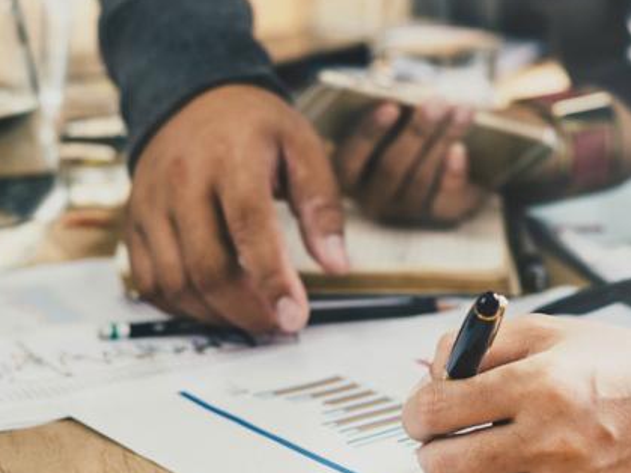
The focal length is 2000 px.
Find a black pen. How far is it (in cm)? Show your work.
Position in the image: (320, 317)
Opposite edges: (100, 338), (443, 302)
Apparent size = √((443 - 100)² + (338 - 302)²) = 345 px
True size ≈ 16.8 cm
Distance from the camera = focal length · true size / apparent size = 2000 · 16.8 / 345 = 97.4 cm
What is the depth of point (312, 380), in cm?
89.6
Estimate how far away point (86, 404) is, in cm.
86.9
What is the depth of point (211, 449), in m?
0.823
